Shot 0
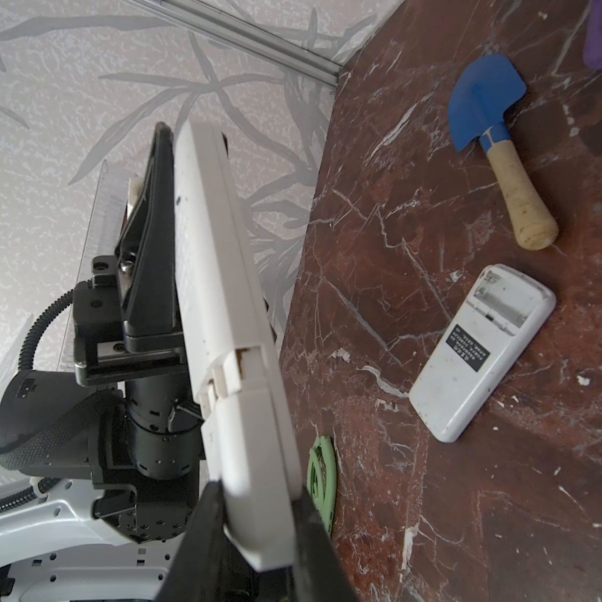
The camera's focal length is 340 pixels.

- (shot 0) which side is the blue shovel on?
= right
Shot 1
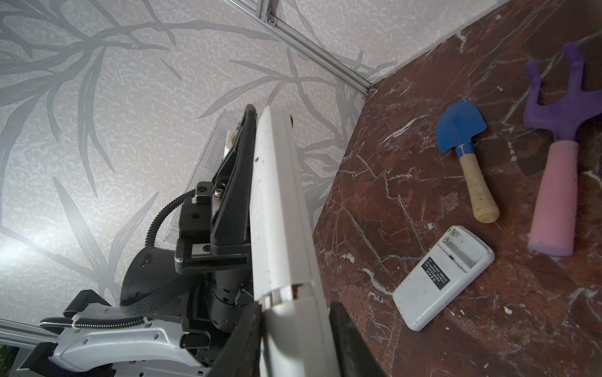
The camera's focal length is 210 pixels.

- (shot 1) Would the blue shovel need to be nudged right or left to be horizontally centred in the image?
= left
